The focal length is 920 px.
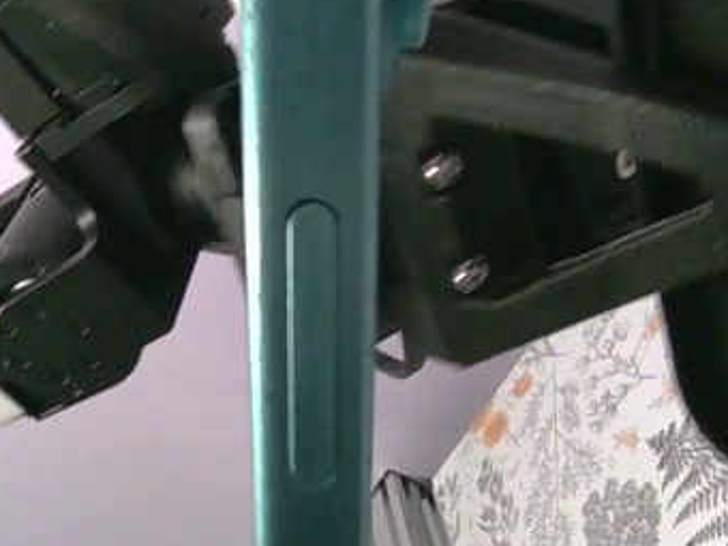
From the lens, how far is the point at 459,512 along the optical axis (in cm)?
68.4

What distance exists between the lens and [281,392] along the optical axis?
64 mm

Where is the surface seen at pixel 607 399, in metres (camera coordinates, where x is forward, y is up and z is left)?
(0.596, -0.082, -0.154)

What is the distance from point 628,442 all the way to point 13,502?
0.532 meters

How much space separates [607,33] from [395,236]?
0.172 ft

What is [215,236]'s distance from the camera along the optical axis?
0.900 feet

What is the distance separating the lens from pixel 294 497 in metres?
0.066

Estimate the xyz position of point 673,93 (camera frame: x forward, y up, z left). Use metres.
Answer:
(0.140, 0.026, -0.045)

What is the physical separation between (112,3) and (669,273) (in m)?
0.151

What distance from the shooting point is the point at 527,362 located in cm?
70.7

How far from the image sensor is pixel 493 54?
0.158m

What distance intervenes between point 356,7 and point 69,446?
0.778 meters

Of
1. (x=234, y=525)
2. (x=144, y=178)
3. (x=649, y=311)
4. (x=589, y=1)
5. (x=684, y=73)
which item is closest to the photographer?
(x=684, y=73)

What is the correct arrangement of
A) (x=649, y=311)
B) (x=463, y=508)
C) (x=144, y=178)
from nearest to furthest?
(x=144, y=178)
(x=649, y=311)
(x=463, y=508)

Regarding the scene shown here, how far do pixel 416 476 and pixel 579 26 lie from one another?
2.262 ft

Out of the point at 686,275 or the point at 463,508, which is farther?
the point at 463,508

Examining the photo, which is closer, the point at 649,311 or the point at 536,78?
the point at 536,78

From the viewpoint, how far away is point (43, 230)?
10.89 inches

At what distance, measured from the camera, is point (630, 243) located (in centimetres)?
15.4

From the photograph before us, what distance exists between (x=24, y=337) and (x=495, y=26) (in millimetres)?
184

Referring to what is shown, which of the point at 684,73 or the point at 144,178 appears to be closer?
the point at 684,73

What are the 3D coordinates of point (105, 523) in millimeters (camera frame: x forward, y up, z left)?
(807, -226, 234)

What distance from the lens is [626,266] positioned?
0.155 meters
